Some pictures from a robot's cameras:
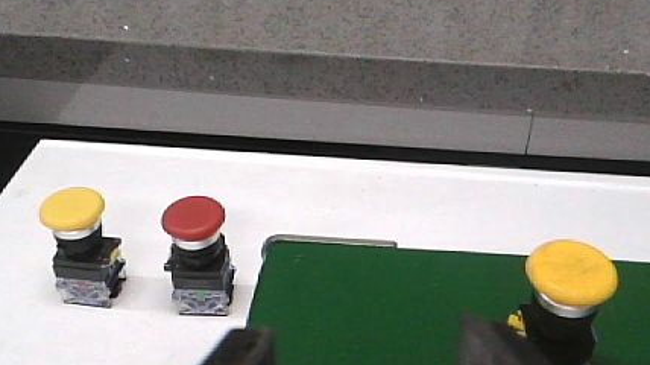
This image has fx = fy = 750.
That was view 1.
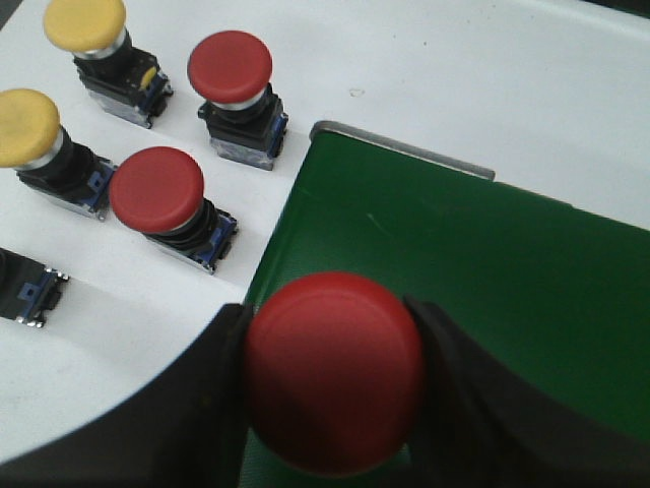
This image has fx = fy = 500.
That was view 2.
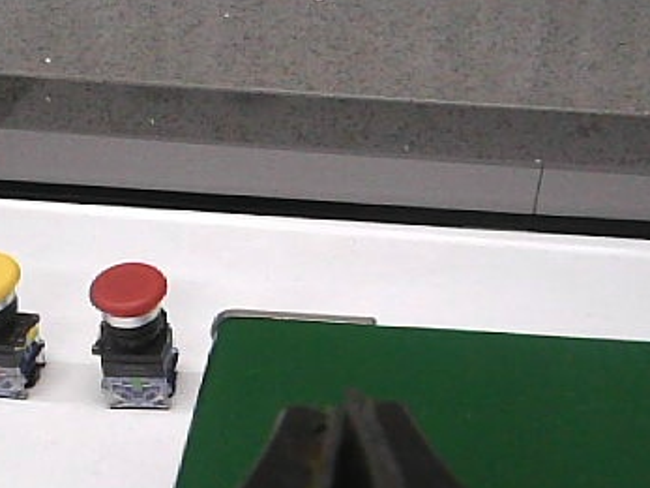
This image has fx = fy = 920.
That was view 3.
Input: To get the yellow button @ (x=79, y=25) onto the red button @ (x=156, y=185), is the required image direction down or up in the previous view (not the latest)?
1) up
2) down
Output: 2
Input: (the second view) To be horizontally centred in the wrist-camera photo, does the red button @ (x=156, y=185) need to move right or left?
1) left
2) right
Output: 2
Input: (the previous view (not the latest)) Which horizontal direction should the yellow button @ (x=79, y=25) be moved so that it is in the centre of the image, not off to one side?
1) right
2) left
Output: 1
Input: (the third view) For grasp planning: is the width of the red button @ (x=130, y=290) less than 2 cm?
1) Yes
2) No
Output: 2
